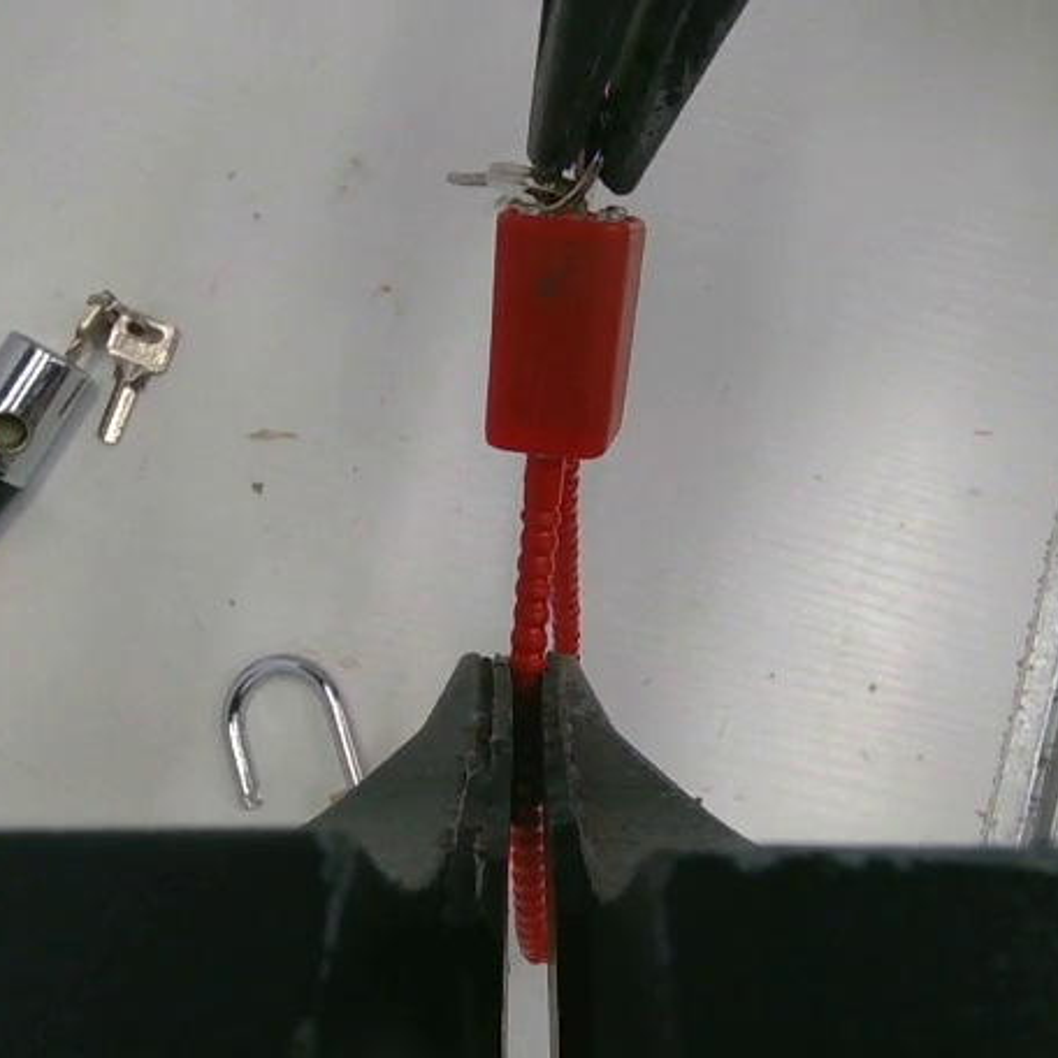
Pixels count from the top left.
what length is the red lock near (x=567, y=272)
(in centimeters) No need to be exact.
roughly 3 cm

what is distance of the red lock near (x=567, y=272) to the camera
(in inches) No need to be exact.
roughly 4 in

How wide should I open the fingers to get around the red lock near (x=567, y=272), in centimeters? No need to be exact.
roughly 2 cm

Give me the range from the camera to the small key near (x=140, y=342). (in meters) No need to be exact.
roughly 0.28 m

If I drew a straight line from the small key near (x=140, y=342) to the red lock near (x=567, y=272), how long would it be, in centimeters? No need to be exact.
roughly 21 cm

